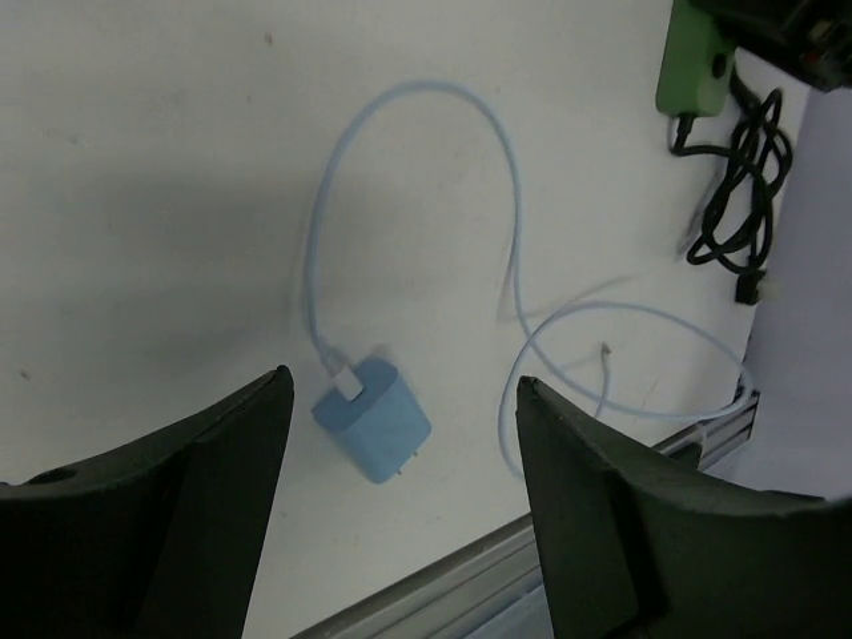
> If I nudge the green power strip horizontally to increase its separation from the gripper, does it move left or right?
Right
> Suppose someone at the camera is told the green power strip is leftward of the light blue rectangular plug. Were they told the truth?
No
> Turn the image a quarter turn counterclockwise. Which of the light blue rectangular plug or the green power strip would then be further left?
The green power strip
